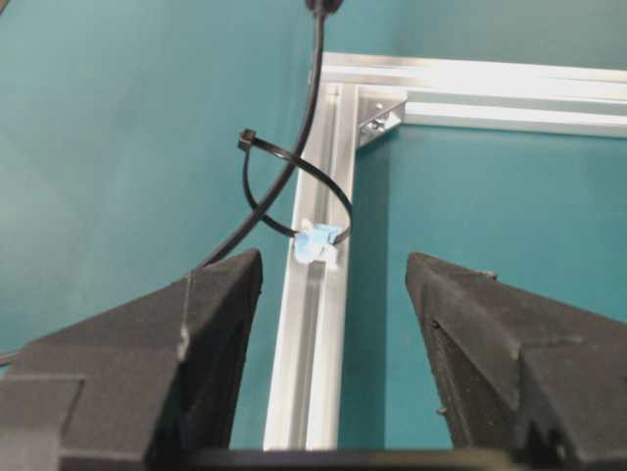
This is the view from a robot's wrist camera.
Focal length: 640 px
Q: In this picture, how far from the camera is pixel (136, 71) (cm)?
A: 46.4 centimetres
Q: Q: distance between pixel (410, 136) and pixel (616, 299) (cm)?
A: 15.3 centimetres
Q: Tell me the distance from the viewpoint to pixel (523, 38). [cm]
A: 47.1 centimetres
